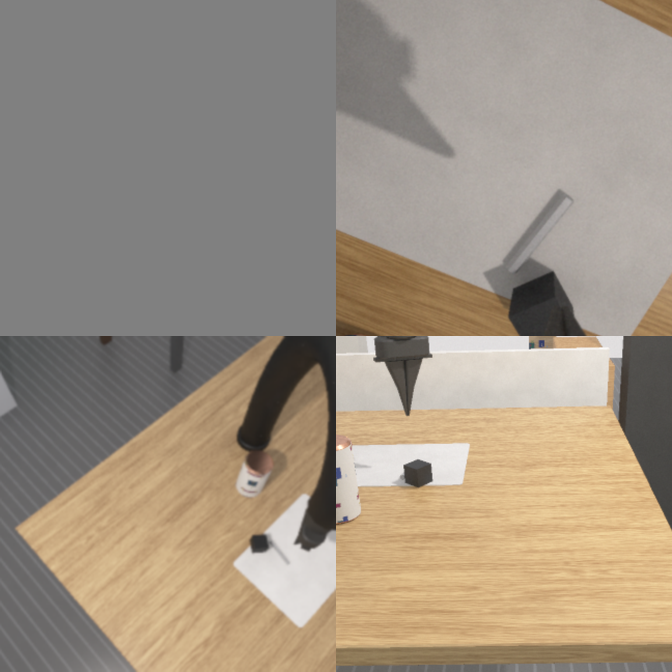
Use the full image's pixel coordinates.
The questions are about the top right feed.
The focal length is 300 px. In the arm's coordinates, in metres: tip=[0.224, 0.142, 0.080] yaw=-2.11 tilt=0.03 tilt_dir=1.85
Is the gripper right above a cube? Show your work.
Cube: pixel (535, 308)
Spot straight below the gripper: (553, 224)
Offset right in the picture: about -0.010 m
Offset up in the picture: about -0.047 m
Picture right, in the arm's axes = (cos(yaw), sin(yaw)) = (cos(-2.11), sin(-2.11)) = (-0.513, -0.858)
Picture up, in the arm's axes = (-sin(yaw), cos(yaw)) = (0.858, -0.513)
Move = offset right * picture right + offset up * picture up = -0.010 * (-0.513, -0.858) + (-0.047) * (0.858, -0.513) = (-0.035, 0.033) m
Goal = tip + move = (0.224, 0.142) + (-0.035, 0.033) = (0.189, 0.175) m
Distance to move = sqrt((-0.035)^2 + 0.033^2) = 0.048 m
Lined up (within 0.02 m)? 0.048 >= 0.02, so no
